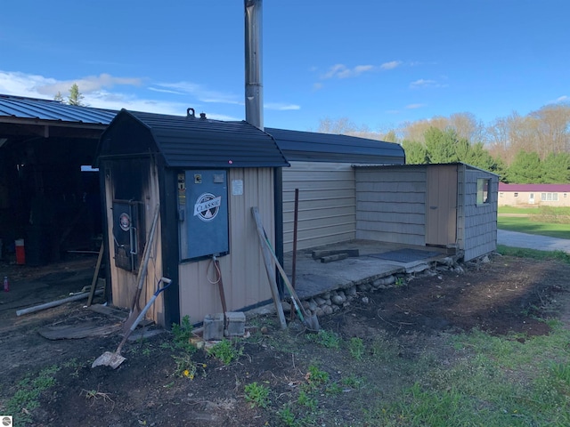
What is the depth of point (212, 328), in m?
4.004
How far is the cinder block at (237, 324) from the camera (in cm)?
414.5
